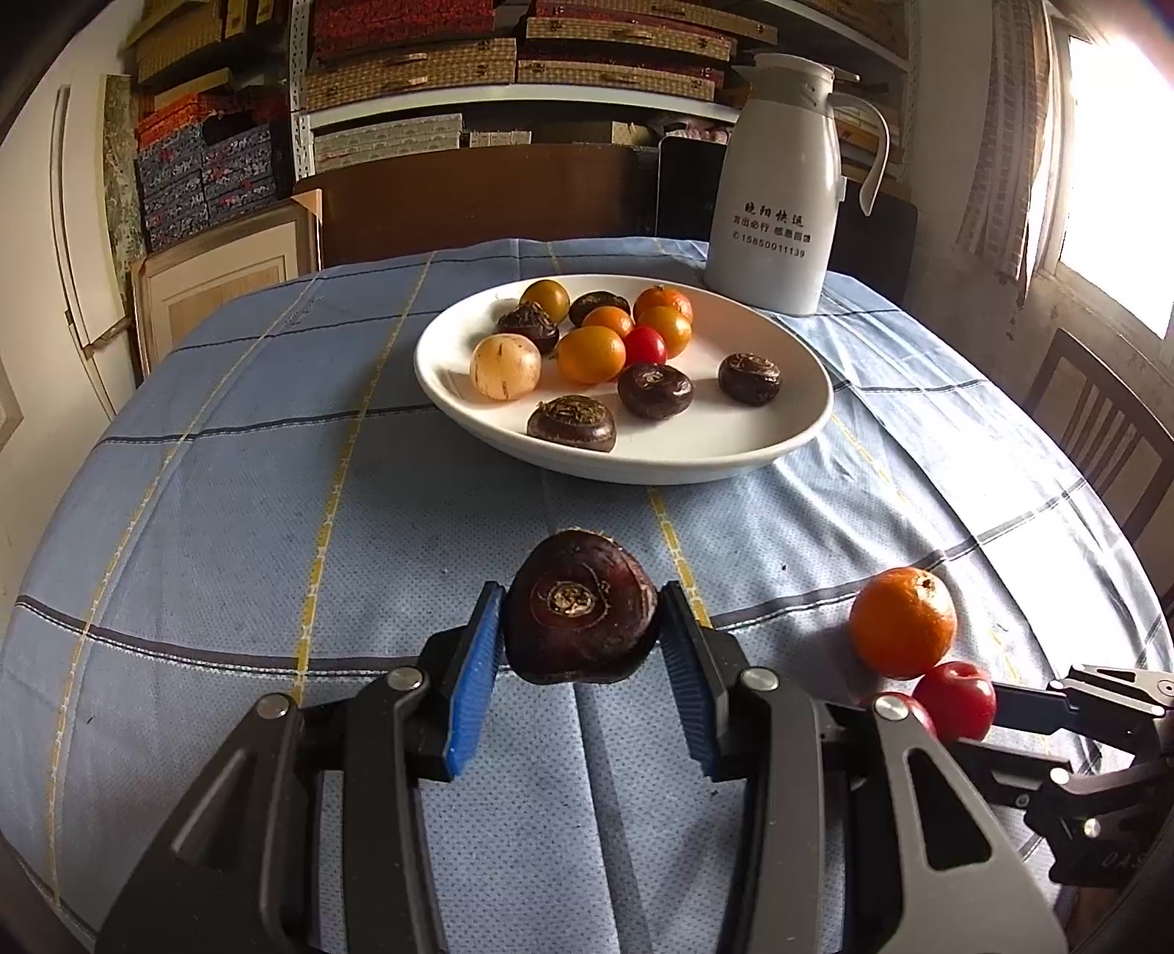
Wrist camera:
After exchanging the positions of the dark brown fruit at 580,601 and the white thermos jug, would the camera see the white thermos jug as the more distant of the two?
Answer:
no
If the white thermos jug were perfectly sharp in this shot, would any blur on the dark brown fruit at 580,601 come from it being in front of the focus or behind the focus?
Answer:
in front of the focus
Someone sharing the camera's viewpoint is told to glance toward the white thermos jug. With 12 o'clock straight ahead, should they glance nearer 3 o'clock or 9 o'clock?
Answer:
3 o'clock
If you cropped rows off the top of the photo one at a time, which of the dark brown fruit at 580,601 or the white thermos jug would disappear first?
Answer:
the white thermos jug
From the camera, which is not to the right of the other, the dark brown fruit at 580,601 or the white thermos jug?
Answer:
the dark brown fruit
